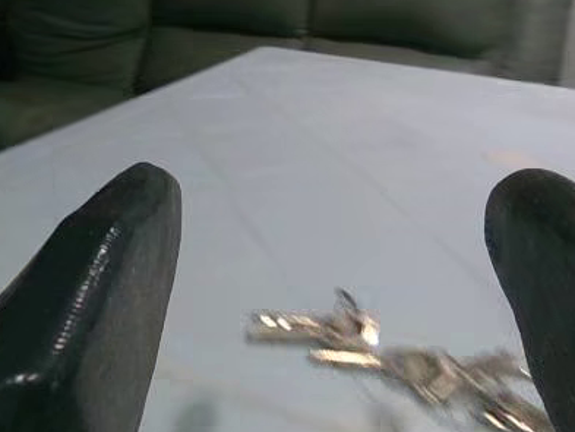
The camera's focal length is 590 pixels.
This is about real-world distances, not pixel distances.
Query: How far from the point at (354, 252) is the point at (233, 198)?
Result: 4.0 inches.
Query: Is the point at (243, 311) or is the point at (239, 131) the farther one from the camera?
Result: The point at (239, 131).
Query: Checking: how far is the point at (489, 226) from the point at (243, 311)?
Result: 8.0 inches.
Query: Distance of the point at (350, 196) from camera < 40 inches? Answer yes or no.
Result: Yes.
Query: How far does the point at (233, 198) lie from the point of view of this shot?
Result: 16.4 inches.
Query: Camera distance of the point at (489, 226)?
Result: 4.3 inches.
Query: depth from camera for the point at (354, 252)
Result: 14.3 inches.
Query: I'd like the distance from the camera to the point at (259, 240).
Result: 14.4 inches.
